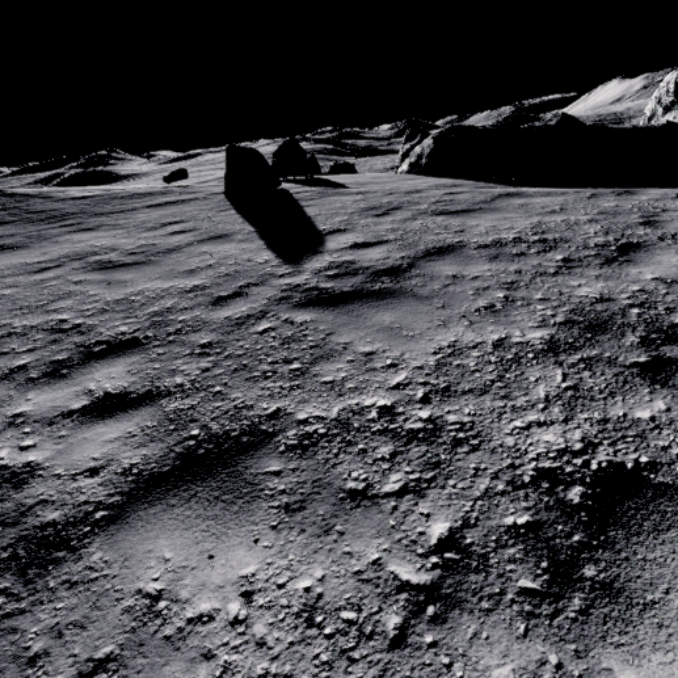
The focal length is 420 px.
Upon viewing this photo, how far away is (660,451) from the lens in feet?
7.31

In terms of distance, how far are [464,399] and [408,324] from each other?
3.97ft

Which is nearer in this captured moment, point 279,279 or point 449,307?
point 449,307

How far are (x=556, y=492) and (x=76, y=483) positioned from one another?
8.80 feet

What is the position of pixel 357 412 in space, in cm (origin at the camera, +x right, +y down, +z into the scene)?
(12, 49, 281)

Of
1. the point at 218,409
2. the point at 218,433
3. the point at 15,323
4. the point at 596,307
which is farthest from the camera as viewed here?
the point at 15,323

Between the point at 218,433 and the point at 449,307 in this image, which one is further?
the point at 449,307

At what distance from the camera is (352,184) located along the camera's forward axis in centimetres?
1304

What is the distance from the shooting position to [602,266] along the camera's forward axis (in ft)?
15.0

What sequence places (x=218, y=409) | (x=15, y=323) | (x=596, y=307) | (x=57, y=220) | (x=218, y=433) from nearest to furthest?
(x=218, y=433) < (x=218, y=409) < (x=596, y=307) < (x=15, y=323) < (x=57, y=220)

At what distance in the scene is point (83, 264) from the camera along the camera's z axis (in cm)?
696

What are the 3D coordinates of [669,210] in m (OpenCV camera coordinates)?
(5.00, -1.94, 6.42)

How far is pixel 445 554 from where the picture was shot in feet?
6.04

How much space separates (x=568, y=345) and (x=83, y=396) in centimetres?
386

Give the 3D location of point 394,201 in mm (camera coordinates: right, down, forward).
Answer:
(1172, -2928, 9015)

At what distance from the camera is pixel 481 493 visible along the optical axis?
2107 millimetres

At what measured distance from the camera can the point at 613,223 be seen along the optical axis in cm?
603

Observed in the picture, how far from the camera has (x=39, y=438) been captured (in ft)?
9.61

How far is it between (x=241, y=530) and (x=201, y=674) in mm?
616

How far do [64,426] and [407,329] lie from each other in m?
2.81

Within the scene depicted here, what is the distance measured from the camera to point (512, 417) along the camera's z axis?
2.59 m

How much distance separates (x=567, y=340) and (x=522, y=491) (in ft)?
5.59

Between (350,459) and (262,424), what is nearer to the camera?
(350,459)
